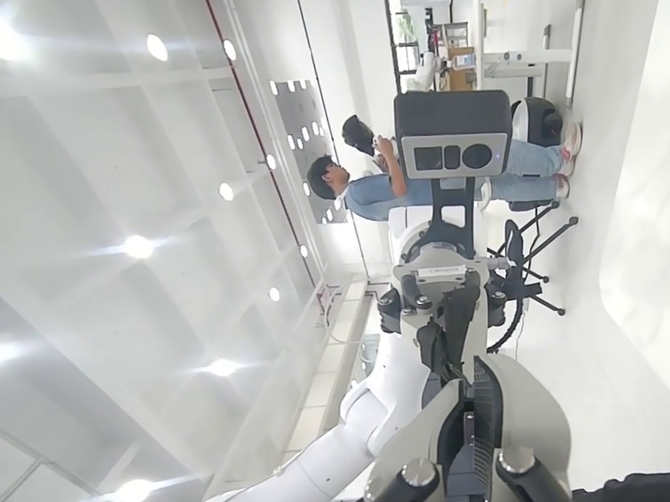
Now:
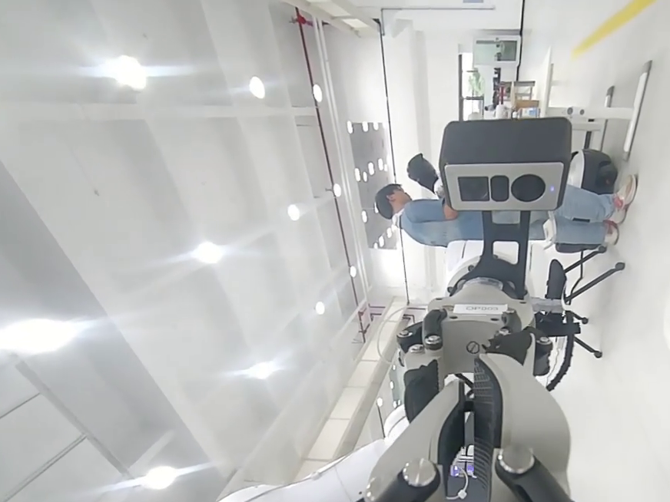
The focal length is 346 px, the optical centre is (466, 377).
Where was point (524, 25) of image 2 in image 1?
out of view
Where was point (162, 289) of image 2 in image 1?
[91, 293]
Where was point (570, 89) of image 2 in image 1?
[506, 30]
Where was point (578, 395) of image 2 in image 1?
[544, 352]
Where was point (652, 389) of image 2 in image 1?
[614, 341]
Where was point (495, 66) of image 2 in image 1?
[426, 6]
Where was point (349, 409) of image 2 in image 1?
[323, 395]
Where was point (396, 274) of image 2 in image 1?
[350, 249]
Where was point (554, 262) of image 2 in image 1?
[509, 223]
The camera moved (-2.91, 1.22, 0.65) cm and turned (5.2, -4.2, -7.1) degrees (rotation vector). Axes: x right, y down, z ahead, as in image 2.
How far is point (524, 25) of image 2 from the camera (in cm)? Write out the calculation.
Match in image 1: out of view, so can't triangulate
Estimated depth ~ 521.3 cm
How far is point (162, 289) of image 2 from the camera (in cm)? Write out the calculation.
Match in image 1: (91, 293)
Lens distortion: small
Without the rotation = (91, 293) rotated by (-5.2, 4.2, 7.1) degrees = (159, 290)
Parallax in x = 159 - 162 = -3 px, too small to triangulate
Estimated depth ~ 354.5 cm
